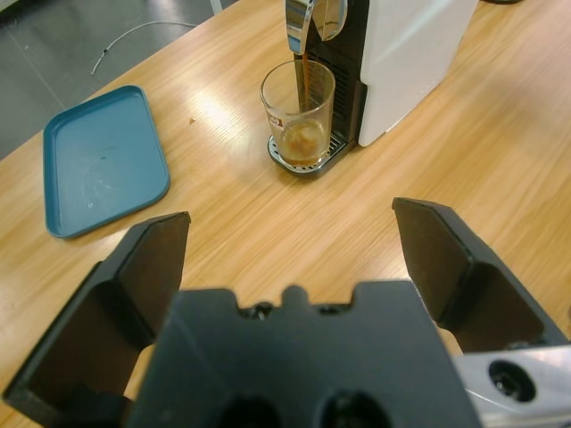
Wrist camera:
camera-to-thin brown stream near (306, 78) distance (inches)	10.8
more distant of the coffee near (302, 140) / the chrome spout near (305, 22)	coffee
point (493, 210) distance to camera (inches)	11.6
